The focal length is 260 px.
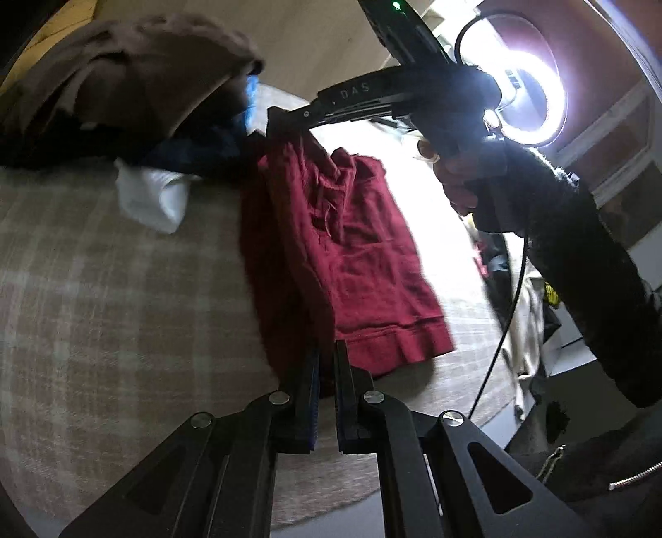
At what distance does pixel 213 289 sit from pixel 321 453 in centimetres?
13.3

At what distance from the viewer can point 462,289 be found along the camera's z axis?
0.36 meters

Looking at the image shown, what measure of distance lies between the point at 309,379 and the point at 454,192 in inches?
7.21

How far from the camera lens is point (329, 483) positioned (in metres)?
0.13

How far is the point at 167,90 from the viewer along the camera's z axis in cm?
11.1

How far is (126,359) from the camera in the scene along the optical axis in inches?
4.21

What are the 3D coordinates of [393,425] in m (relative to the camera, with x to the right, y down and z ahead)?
(0.019, 0.041, 0.062)

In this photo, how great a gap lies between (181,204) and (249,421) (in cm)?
16.6

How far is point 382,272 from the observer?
0.24m

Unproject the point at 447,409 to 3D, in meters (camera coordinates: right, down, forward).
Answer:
(0.129, 0.138, 0.225)

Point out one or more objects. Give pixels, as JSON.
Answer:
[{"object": "beige plaid cover", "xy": [104, 290]}]

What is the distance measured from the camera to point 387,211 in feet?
0.93

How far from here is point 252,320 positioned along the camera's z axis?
0.540 ft

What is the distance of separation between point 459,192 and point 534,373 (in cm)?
43.2

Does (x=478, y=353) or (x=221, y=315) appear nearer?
(x=221, y=315)

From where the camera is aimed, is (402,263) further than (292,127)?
Yes

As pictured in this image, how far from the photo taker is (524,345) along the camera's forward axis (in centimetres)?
36.8

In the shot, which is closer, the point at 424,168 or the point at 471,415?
the point at 471,415
